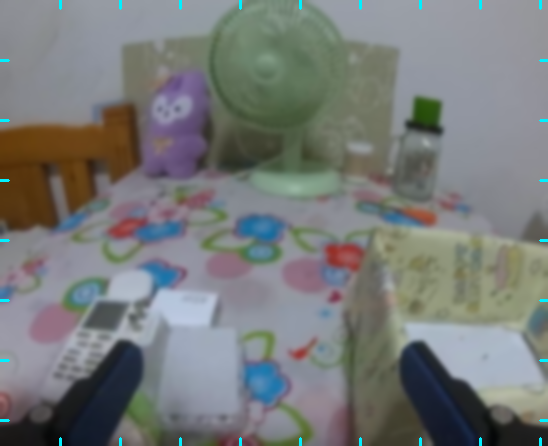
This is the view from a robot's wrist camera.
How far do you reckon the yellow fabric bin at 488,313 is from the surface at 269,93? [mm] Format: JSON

{"value_mm": 386}

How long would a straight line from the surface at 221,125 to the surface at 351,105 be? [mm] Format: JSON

{"value_mm": 275}

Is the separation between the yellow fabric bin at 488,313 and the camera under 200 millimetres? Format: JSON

{"value": false}

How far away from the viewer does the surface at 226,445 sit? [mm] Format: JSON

{"value_mm": 172}

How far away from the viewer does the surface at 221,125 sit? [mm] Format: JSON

{"value_mm": 683}

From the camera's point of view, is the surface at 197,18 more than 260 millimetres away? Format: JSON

{"value": true}

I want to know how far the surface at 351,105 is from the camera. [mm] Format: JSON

{"value_mm": 644}

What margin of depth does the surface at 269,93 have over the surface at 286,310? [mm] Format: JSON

{"value_mm": 152}

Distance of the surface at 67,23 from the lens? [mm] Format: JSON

{"value_mm": 581}

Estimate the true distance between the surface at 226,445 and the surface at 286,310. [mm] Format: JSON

{"value_mm": 142}

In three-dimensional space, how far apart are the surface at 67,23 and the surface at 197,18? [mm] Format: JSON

{"value_mm": 343}

